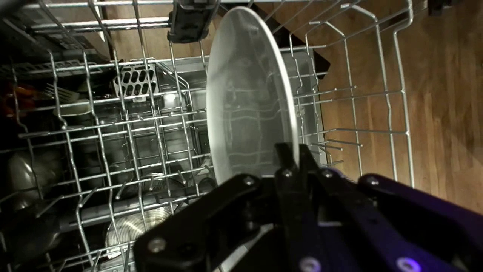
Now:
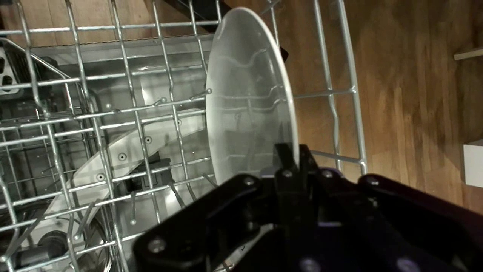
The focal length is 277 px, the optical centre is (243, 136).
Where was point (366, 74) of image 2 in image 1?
[397, 80]
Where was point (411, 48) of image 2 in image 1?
[441, 57]
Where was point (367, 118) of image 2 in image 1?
[399, 121]
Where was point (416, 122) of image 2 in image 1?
[445, 125]
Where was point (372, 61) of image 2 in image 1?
[403, 69]
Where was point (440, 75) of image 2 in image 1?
[469, 82]
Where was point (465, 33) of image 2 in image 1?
out of view
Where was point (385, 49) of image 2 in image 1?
[416, 58]
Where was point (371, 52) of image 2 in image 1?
[403, 61]
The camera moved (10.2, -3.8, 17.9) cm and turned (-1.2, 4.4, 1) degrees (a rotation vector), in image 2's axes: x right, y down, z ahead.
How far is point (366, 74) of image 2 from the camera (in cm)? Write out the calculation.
Same point in image 1: (397, 80)
Lens distortion: small
With the camera's turn undone = (397, 80) rotated by (1.2, -4.4, -1) degrees = (370, 74)
Parallax in x = 370 - 366 = 4 px, too small to triangulate
Depth ≈ 116.8 cm
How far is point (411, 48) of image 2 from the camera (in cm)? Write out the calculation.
Same point in image 1: (441, 57)
Lens distortion: small
With the camera's turn undone = (441, 57) rotated by (1.2, -4.4, -1) degrees = (410, 52)
Parallax in y = 52 - 48 = 4 px, too small to triangulate
Depth ≈ 124.0 cm
